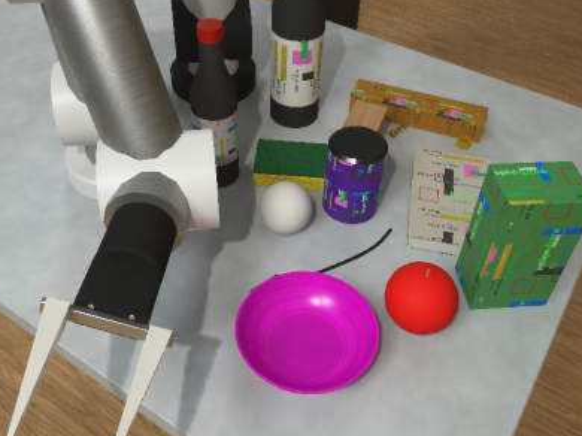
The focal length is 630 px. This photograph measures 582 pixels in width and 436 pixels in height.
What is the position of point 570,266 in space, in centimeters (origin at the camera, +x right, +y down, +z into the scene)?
(34.7, 6.0, 78.7)

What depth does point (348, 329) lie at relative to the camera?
27.53 inches

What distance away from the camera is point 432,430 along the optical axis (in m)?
0.63

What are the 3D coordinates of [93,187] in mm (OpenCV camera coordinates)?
(-257, -40, 817)

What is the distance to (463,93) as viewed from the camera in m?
1.04

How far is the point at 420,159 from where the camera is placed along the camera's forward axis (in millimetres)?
889

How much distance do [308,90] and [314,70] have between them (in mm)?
32

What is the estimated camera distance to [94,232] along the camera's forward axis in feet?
2.62

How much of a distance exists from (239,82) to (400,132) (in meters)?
0.26

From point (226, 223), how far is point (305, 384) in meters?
0.25

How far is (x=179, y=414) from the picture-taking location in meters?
0.63

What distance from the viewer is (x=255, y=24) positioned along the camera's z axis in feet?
3.88

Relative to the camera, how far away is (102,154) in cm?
62.1

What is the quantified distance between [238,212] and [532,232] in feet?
1.20

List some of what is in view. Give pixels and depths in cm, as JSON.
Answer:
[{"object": "can", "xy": [354, 173], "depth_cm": 75.7}, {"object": "box", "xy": [523, 233], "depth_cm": 64.6}, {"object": "bottle", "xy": [297, 35], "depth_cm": 84.7}, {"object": "sponge", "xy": [290, 163], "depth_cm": 85.9}]
